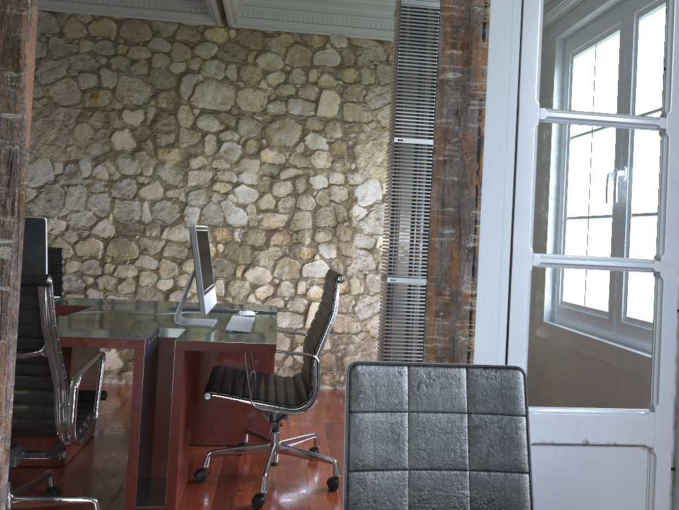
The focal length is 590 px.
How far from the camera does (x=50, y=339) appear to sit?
203 cm

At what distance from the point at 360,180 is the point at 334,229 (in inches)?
17.3

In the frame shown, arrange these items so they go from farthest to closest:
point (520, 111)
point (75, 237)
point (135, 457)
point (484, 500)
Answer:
point (75, 237)
point (135, 457)
point (520, 111)
point (484, 500)

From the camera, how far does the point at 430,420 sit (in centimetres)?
137

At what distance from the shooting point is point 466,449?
1368 mm

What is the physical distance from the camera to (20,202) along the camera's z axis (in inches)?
66.2

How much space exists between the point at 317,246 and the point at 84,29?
2.42m

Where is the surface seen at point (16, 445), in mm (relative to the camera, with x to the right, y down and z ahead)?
(-1219, 714, 2265)

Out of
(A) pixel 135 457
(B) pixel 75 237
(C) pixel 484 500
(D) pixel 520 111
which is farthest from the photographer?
(B) pixel 75 237

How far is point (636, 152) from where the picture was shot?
1766mm

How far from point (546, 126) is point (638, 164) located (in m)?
0.31

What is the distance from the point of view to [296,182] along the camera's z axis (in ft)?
15.1

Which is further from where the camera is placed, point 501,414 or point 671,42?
point 671,42

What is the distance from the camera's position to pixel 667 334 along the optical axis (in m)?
1.78

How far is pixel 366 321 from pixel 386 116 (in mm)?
1643

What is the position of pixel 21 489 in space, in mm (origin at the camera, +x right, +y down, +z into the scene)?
(-1240, 912, 2353)

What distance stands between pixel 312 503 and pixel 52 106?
3.45 m

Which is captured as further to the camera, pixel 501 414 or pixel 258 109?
pixel 258 109

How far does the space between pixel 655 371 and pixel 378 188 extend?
3.07 metres

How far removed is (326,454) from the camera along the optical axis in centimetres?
331

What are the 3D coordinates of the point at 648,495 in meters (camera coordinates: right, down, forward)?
(0.93, 0.72, 1.81)

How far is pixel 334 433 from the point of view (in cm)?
365

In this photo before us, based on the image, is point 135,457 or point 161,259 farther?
point 161,259
